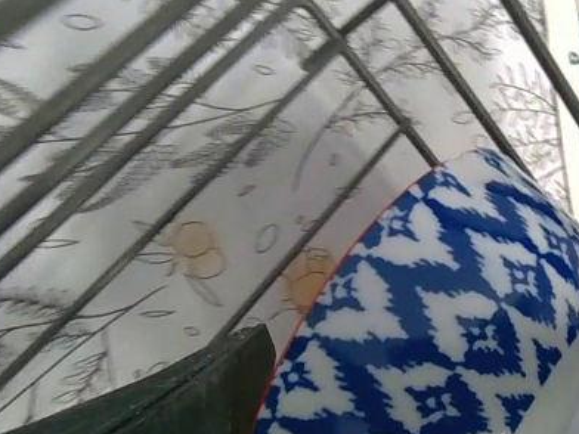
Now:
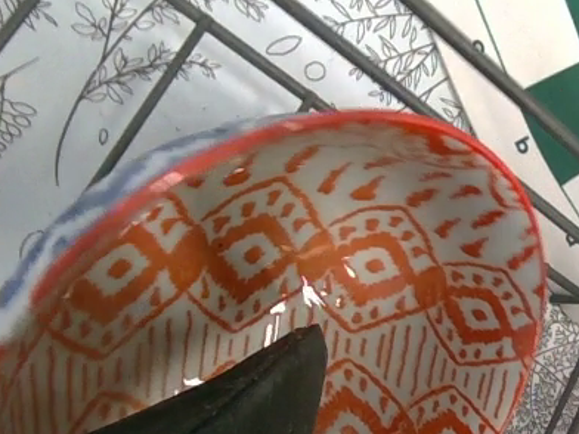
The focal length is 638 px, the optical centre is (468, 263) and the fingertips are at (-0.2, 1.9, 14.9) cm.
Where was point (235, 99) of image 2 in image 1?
[424, 149]
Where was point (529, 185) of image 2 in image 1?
out of view
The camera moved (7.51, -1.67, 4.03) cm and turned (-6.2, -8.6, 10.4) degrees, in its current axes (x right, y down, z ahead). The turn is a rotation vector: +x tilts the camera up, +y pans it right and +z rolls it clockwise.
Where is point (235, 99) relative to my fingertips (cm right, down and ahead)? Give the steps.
In image 1: (424, 149)
Lens distortion: small
With the camera's turn undone = (424, 149) rotated by (6.2, 8.6, -10.4) degrees = (493, 78)
Shift in x = 493 - 235 = 258 px
Pixels from centre = 493 - 468 = 25 px
Depth = (focal length * move right - pixels from centre * move ahead) / shift = (638 * 7.51 - 25 * 4.03) / 258 = (4791.38 - 100.75) / 258 = 4690.63 / 258 = 18.2 cm
Right of the camera = (x - centre x) * depth / focal length = (235 - 468) * 18.2 / 638 = -6.6 cm
Down from the camera = (y - centre y) * depth / focal length = (99 - 263) * 18.2 / 638 = -4.7 cm
Offset = (right, down, depth) - fingertips = (-6.6, -4.7, 18.2) - (-0.2, 1.9, 14.9) = (-6.4, -6.6, 3.3) cm
Would the fingertips close on that exact spot? no
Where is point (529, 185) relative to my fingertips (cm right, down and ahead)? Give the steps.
In image 1: out of view, so can't triangulate
Estimated depth ≈ 22.9 cm
Right of the camera = (x - centre x) * depth / focal length = (529 - 468) * 22.9 / 638 = 2.2 cm
Down from the camera = (y - centre y) * depth / focal length = (185 - 263) * 22.9 / 638 = -2.8 cm
Offset = (right, down, depth) - fingertips = (2.2, -2.8, 22.9) - (-0.2, 1.9, 14.9) = (2.4, -4.7, 8.0) cm
Would the fingertips close on that exact spot? no
